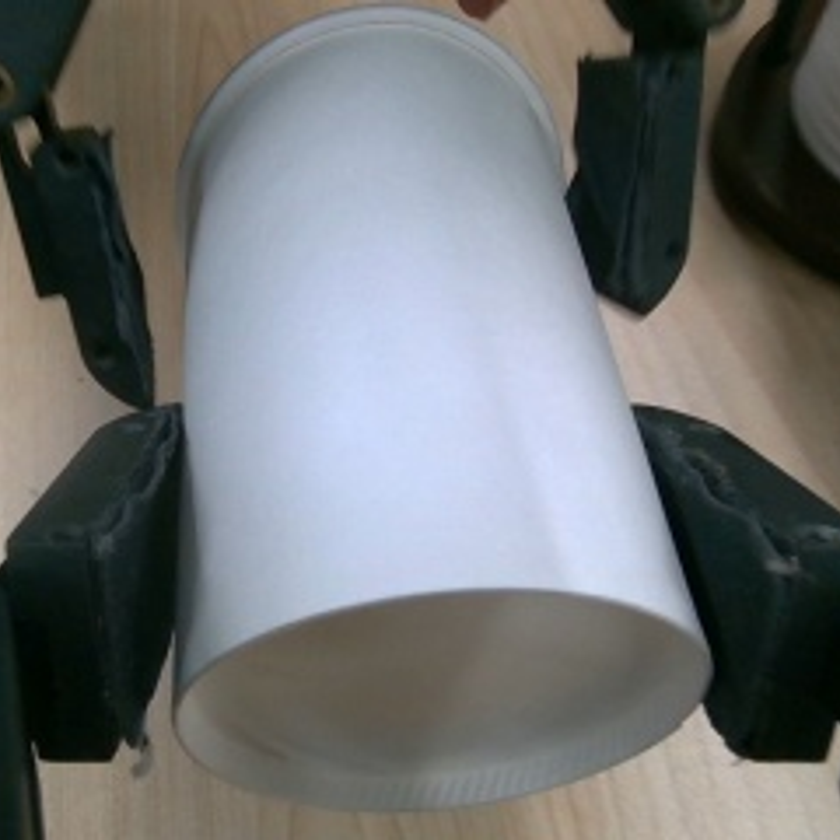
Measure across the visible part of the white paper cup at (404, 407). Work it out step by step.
True size: about 4.7 cm
Endpoints: (187, 407), (624, 407)
Size in the image = 624 - 187 = 437 px
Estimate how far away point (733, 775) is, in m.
0.149
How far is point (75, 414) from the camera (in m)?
0.208
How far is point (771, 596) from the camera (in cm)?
6.4
